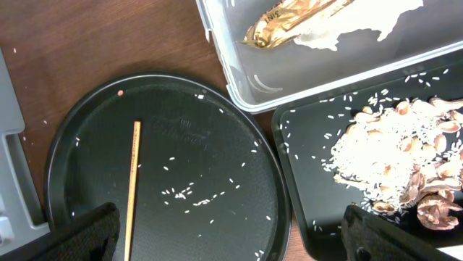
Compared with the fingertips, the rectangular tray at pixel [299, 72] sits off to the side by 3.3 inches right.
The vertical component of the rectangular tray at pixel [299, 72]'s offset from the gripper axis, in the wrist image, is 0.7 inches up.
